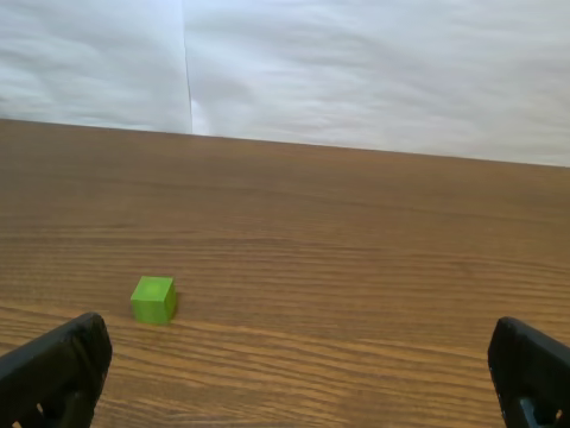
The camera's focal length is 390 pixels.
* **depth at the spot at (x=247, y=32):** 55.6 cm
* **depth at the spot at (x=422, y=130):** 60.1 cm
* **the spot at (x=252, y=182) depth (from camera):** 52.6 cm
* **distance from camera to the spot at (x=568, y=262):** 40.3 cm
* **measured depth of the spot at (x=1, y=26):** 59.8 cm
